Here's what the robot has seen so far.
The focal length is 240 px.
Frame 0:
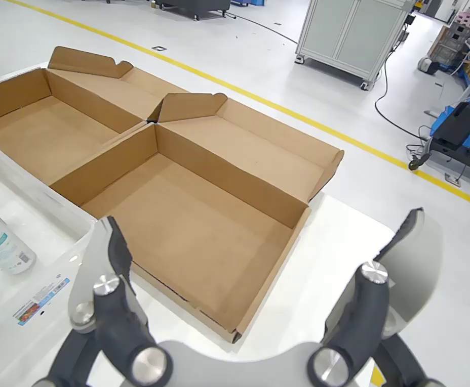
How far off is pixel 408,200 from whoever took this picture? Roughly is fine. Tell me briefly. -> The camera's distance to pixel 408,200 comes out to 1319 millimeters.
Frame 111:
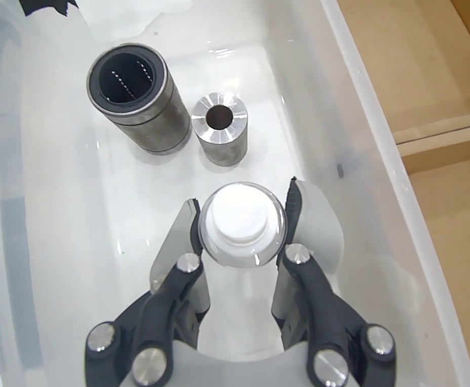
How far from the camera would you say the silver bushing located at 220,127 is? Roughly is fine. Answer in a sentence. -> From where the picture was taken, the silver bushing located at 220,127 is about 175 millimeters away.
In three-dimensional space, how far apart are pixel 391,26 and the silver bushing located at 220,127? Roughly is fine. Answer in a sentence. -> As the crow flies, pixel 391,26 to the silver bushing located at 220,127 is 208 millimeters.
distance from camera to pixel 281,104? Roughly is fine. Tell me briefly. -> The image puts pixel 281,104 at a depth of 215 millimeters.
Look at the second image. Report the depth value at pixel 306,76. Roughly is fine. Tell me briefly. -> Pixel 306,76 lies at roughly 166 millimeters from the camera.
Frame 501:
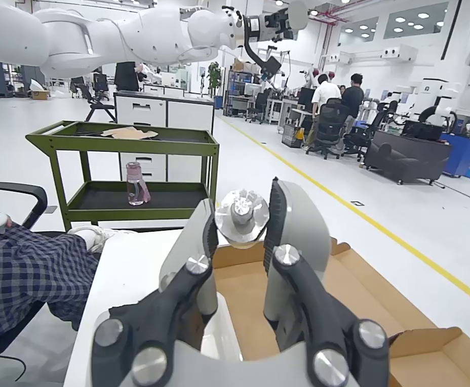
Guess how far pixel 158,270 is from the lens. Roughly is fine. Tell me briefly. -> Pixel 158,270 has a depth from the camera of 589 millimeters.
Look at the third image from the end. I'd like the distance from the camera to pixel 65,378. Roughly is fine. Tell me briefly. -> The distance between the lens and pixel 65,378 is 69 millimeters.
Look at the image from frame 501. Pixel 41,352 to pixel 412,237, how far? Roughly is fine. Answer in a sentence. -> Taking depth into account, pixel 41,352 and pixel 412,237 are 2438 millimeters apart.
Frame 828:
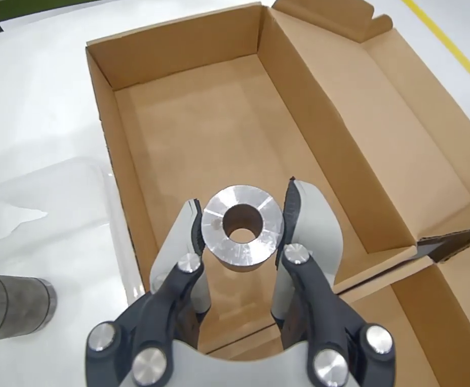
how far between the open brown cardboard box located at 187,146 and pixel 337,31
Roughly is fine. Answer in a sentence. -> The segment joining the open brown cardboard box located at 187,146 and pixel 337,31 has a length of 279 millimeters.
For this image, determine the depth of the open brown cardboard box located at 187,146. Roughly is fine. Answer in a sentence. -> The open brown cardboard box located at 187,146 is at a depth of 289 millimeters.
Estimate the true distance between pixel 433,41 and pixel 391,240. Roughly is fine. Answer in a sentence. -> The vector from pixel 433,41 to pixel 391,240 has a length of 1697 millimeters.
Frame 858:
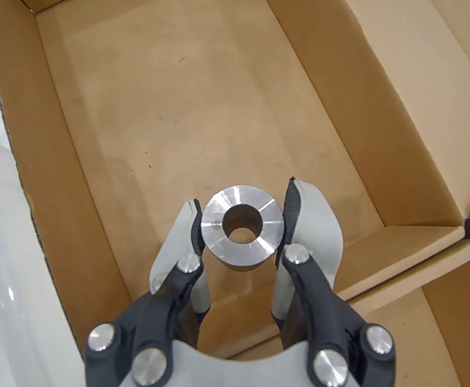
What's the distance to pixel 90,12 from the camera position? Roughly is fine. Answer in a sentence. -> Seen from the camera, pixel 90,12 lies at a depth of 219 millimeters.
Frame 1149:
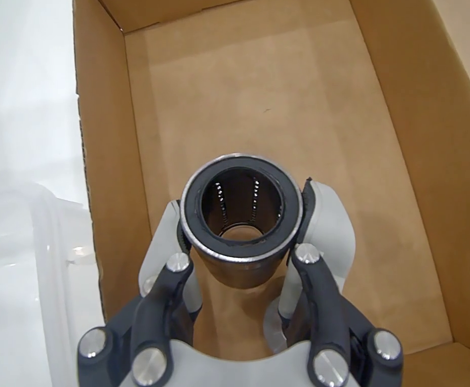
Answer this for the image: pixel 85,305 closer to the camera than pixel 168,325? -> no
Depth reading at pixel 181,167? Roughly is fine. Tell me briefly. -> Pixel 181,167 lies at roughly 195 millimeters from the camera.
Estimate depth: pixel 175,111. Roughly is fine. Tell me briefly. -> Pixel 175,111 is at a depth of 203 millimeters.
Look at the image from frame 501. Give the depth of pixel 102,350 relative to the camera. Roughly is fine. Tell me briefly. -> The camera sees pixel 102,350 at a depth of 65 millimeters.
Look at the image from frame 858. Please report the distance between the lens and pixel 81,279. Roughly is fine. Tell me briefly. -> Measured from the camera, pixel 81,279 is 138 millimeters away.
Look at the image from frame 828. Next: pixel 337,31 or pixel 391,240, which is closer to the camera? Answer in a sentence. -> Of pixel 337,31 and pixel 391,240, the shallower in depth is pixel 391,240.
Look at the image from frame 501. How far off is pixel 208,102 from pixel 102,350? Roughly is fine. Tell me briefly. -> The Euclidean distance from pixel 102,350 to pixel 208,102 measures 2014 millimeters.
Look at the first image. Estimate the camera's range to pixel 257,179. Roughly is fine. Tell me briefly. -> Pixel 257,179 is at a depth of 402 millimeters.
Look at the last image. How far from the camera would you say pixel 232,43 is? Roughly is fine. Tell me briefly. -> The image puts pixel 232,43 at a depth of 205 millimeters.
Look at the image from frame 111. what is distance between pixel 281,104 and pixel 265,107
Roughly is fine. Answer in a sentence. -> Measured in 3D, the distance from pixel 281,104 to pixel 265,107 is 14 millimeters.
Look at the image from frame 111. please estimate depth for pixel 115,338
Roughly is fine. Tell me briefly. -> The image puts pixel 115,338 at a depth of 68 millimeters.
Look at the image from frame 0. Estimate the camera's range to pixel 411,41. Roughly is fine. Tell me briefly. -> Pixel 411,41 has a depth from the camera of 4152 millimeters.
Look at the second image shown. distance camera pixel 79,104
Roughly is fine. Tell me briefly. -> The z-distance from the camera to pixel 79,104 is 224 millimeters.
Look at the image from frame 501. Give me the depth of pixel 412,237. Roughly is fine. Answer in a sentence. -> From where the picture was taken, pixel 412,237 is about 1869 millimeters away.
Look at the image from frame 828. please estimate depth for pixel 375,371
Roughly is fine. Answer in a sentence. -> Relative to the camera, pixel 375,371 sits at a depth of 57 millimeters.
